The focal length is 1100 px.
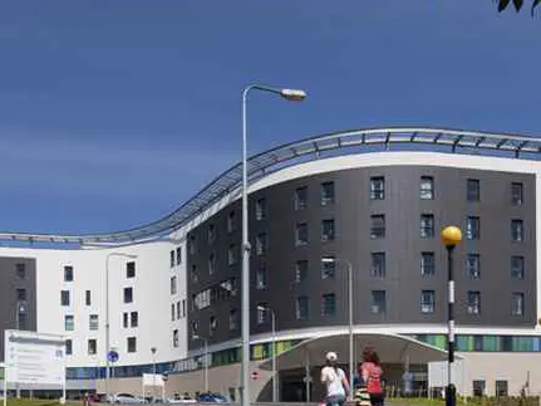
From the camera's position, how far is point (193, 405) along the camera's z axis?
5491cm

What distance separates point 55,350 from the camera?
4711 cm

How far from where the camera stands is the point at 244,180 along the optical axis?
116 feet

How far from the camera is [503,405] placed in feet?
200

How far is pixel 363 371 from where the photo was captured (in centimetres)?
2026

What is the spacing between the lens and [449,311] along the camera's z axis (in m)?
20.4

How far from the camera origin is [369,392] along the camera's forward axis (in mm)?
20143

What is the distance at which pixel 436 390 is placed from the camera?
80.0 meters
